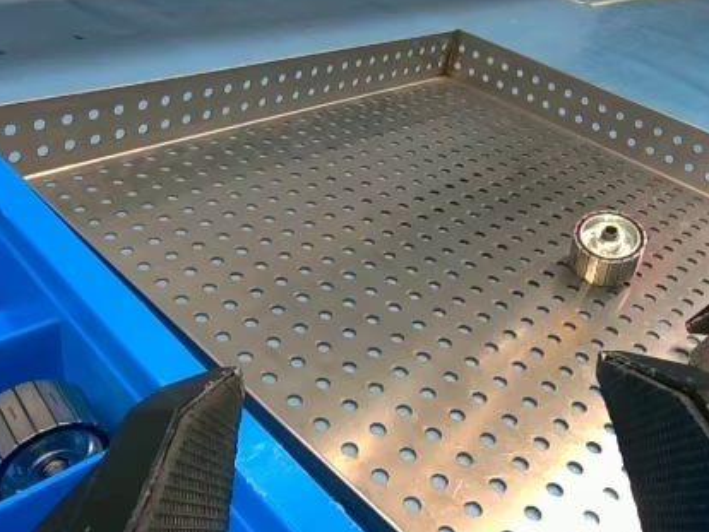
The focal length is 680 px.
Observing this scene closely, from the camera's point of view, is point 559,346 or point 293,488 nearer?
point 293,488

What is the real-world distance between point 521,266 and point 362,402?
143 mm

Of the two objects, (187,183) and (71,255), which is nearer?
(71,255)

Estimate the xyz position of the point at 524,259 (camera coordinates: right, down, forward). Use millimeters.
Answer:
(95, -3, 377)

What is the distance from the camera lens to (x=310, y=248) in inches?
14.14

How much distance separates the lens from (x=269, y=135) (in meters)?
0.461

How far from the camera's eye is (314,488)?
15.7 centimetres

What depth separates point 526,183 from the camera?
0.456 meters

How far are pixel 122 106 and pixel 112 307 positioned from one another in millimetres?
241

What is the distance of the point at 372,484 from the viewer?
237 mm

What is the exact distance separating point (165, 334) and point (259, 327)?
107 mm

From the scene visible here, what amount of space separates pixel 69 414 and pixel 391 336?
0.152m

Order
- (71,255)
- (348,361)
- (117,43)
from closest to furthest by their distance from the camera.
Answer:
(71,255), (348,361), (117,43)

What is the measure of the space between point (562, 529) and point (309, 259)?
179mm

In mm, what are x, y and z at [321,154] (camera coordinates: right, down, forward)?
(-22, -73, 446)

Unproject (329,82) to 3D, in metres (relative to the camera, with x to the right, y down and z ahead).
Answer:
(-0.019, -0.139, 0.520)

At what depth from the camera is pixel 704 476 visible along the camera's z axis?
0.073 metres

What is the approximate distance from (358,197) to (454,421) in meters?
0.179

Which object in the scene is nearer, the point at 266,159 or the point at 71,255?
the point at 71,255

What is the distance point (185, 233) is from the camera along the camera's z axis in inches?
13.97

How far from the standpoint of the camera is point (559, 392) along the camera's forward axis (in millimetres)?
288

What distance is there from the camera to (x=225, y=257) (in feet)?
1.117

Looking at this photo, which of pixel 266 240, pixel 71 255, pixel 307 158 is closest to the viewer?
pixel 71 255
